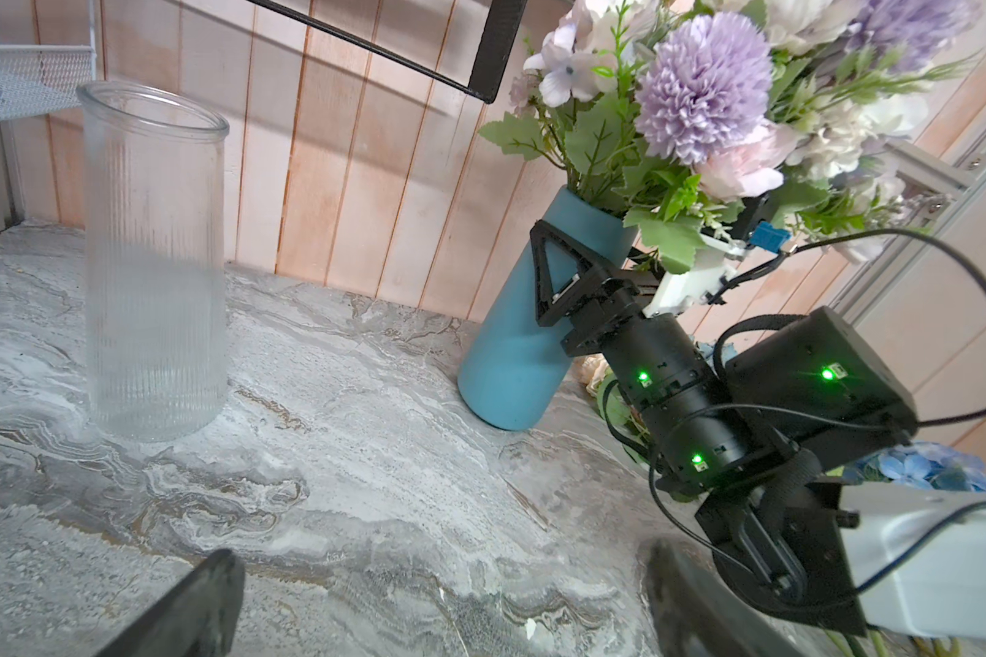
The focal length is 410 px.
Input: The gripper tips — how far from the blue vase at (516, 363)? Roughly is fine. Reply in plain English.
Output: The gap between the jaw tips and the blue vase at (516, 363) is about 30 cm.
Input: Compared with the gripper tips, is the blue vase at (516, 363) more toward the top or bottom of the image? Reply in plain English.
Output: The blue vase at (516, 363) is nearer the top of the image than the gripper tips.
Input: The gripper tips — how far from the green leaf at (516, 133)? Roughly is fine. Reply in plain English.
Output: The gap between the jaw tips and the green leaf at (516, 133) is about 37 cm.
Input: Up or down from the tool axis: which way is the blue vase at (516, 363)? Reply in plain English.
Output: For pointing at the blue vase at (516, 363), the required vertical shift in the gripper's own frame is down.
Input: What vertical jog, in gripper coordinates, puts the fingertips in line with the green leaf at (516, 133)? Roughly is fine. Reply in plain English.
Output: The up/down offset of the green leaf at (516, 133) from the tool axis, in the end effector's frame, is 7 cm up.
